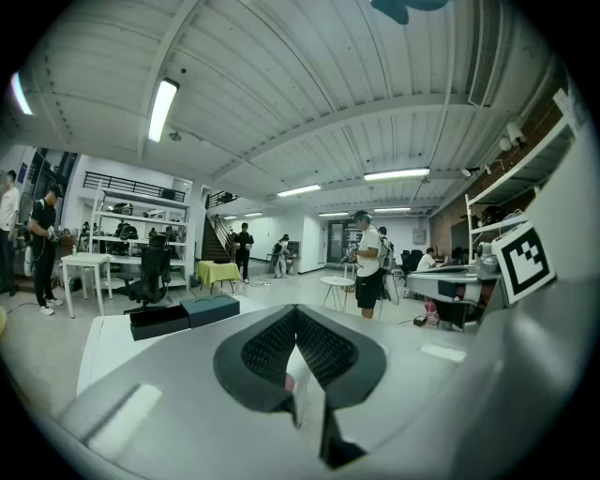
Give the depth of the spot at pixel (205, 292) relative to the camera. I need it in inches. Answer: The camera is 101.9 inches from the spot at pixel (205, 292).
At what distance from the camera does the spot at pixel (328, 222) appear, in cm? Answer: It's 683.3 centimeters away.
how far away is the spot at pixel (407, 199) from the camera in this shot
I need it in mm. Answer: 4016 millimeters, roughly.
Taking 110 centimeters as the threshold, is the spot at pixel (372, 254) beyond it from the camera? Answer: Yes
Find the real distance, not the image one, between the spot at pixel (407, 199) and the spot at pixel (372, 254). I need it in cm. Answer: Roughly 412.4 centimeters.
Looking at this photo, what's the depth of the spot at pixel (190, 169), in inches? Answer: Looks like 113.7 inches.
